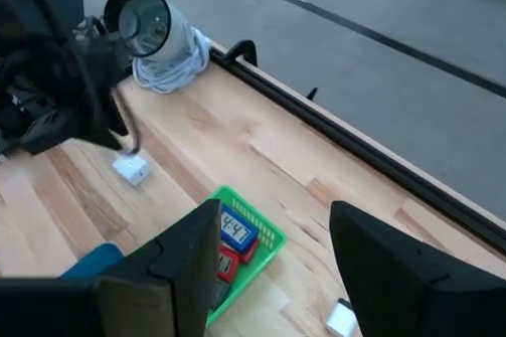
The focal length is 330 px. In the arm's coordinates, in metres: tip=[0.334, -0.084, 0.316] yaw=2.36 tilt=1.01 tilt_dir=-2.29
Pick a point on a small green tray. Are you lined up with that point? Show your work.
Small green tray: pixel (271, 235)
Where the gripper would land if lowered vertically: below the picture
Error right in the picture ≈ -0.011 m
Error up in the picture ≈ 0.117 m
Picture right, in the arm's axes = (cos(yaw), sin(yaw)) = (cos(2.36), sin(2.36)) = (-0.710, 0.704)
Picture up, in the arm's axes = (-sin(yaw), cos(yaw)) = (-0.704, -0.710)
Move = error right × picture right + error up × picture up = -0.011 × (-0.710, 0.704) + 0.117 × (-0.704, -0.710) = (-0.075, -0.091) m
Target = tip + move = (0.334, -0.084) + (-0.075, -0.091) = (0.259, -0.175) m
Distance to move = √((-0.075)² + (-0.091)²) = 0.118 m
Lined up (within 0.02 m)? 0.118 ≥ 0.02, so no
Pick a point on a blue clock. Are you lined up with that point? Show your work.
Blue clock: pixel (239, 232)
Where the gripper would land if lowered vertically: below the picture
Error right in the picture ≈ -0.051 m
Error up in the picture ≈ 0.128 m
Picture right, in the arm's axes = (cos(yaw), sin(yaw)) = (cos(2.36), sin(2.36)) = (-0.710, 0.704)
Picture up, in the arm's axes = (-sin(yaw), cos(yaw)) = (-0.704, -0.710)
Move = error right × picture right + error up × picture up = -0.051 × (-0.710, 0.704) + 0.128 × (-0.704, -0.710) = (-0.054, -0.127) m
Target = tip + move = (0.334, -0.084) + (-0.054, -0.127) = (0.280, -0.211) m
Distance to move = √((-0.054)² + (-0.127)²) = 0.138 m
Lined up (within 0.02 m)? 0.138 ≥ 0.02, so no
